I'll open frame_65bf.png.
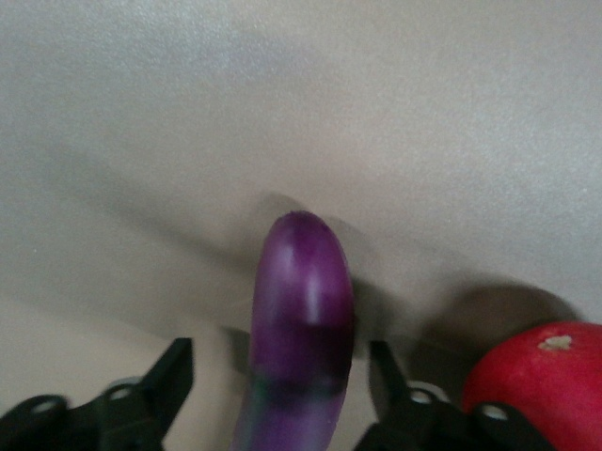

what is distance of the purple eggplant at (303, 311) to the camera 12.2 cm
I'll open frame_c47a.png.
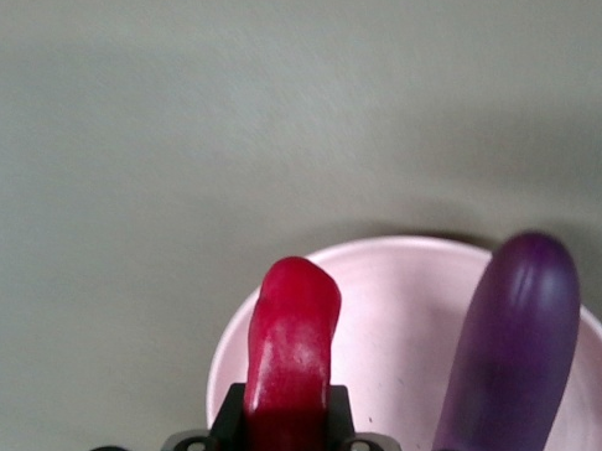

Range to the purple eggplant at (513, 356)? 16.0 cm
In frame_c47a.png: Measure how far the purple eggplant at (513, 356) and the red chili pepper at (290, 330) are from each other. 8.1 cm
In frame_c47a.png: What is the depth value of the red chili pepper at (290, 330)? 13.6 cm
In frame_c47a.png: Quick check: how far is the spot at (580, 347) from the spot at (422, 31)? 14.8 cm
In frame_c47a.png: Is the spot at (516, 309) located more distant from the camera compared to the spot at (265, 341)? yes
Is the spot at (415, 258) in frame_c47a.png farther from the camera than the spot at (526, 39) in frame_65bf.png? yes
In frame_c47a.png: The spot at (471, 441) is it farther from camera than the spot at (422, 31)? no
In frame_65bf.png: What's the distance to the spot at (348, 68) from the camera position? 13.2 cm
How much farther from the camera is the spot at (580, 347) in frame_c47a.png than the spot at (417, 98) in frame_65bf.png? 5.8 cm
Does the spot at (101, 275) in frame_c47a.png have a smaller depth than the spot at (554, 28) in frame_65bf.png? no
